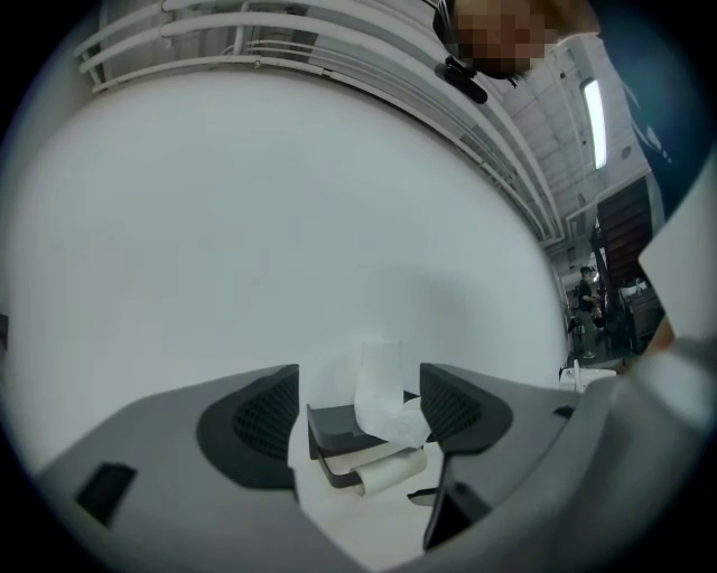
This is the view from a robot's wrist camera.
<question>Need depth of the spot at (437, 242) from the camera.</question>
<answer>approx. 446 mm</answer>
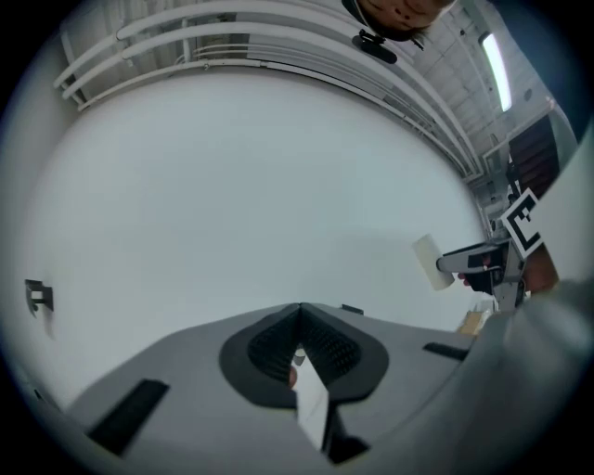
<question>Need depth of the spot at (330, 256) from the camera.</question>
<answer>approx. 368 mm</answer>
